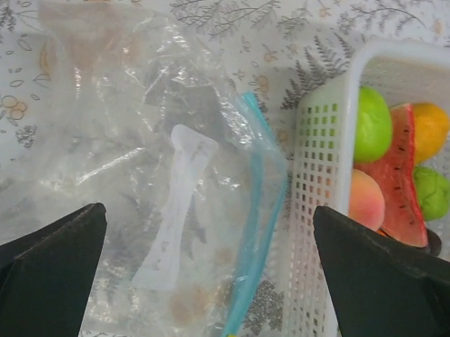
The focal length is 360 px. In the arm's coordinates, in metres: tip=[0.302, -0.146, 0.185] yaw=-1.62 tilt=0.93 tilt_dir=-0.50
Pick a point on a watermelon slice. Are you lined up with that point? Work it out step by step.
Watermelon slice: at (392, 171)
Going straight down, the gripper lands at: (110, 180)
Gap right in the picture: about 0.275 m
Gap up in the picture: about 0.003 m
Picture right, in the arm's axes = (cos(yaw), sin(yaw)) = (cos(-1.62), sin(-1.62)) = (-0.049, -0.999)
Picture up, in the arm's axes = (-sin(yaw), cos(yaw)) = (0.999, -0.049)
Move = gap right * picture right + gap up * picture up = 0.275 * (-0.049, -0.999) + 0.003 * (0.999, -0.049) = (-0.010, -0.275) m
Target = tip + move = (0.302, -0.146) + (-0.010, -0.275) = (0.292, -0.421) m
Length of the move = sqrt((-0.010)^2 + (-0.275)^2) = 0.275 m
Lined up (within 0.02 m)? 0.275 >= 0.02, so no
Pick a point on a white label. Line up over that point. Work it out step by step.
White label: at (157, 273)
Going straight down, the gripper lands at: (110, 180)
Gap right in the picture: about 0.041 m
Gap up in the picture: about -0.086 m
Picture right, in the arm's axes = (cos(yaw), sin(yaw)) = (cos(-1.62), sin(-1.62)) = (-0.049, -0.999)
Picture up, in the arm's axes = (-sin(yaw), cos(yaw)) = (0.999, -0.049)
Move = gap right * picture right + gap up * picture up = 0.041 * (-0.049, -0.999) + (-0.086) * (0.999, -0.049) = (-0.088, -0.037) m
Target = tip + move = (0.302, -0.146) + (-0.088, -0.037) = (0.214, -0.183) m
Length of the move = sqrt((-0.088)^2 + (-0.037)^2) = 0.095 m
Lined up to begin with (within 0.02 m)? 0.095 >= 0.02, so no
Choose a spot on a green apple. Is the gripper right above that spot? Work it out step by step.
Green apple: at (374, 137)
Going straight down, the gripper lands at: (110, 180)
Gap right in the picture: about 0.208 m
Gap up in the picture: about 0.035 m
Picture right, in the arm's axes = (cos(yaw), sin(yaw)) = (cos(-1.62), sin(-1.62)) = (-0.049, -0.999)
Picture up, in the arm's axes = (-sin(yaw), cos(yaw)) = (0.999, -0.049)
Move = gap right * picture right + gap up * picture up = 0.208 * (-0.049, -0.999) + 0.035 * (0.999, -0.049) = (0.025, -0.210) m
Target = tip + move = (0.302, -0.146) + (0.025, -0.210) = (0.327, -0.356) m
Length of the move = sqrt(0.025^2 + (-0.210)^2) = 0.211 m
Lined up (within 0.02 m)? 0.211 >= 0.02, so no
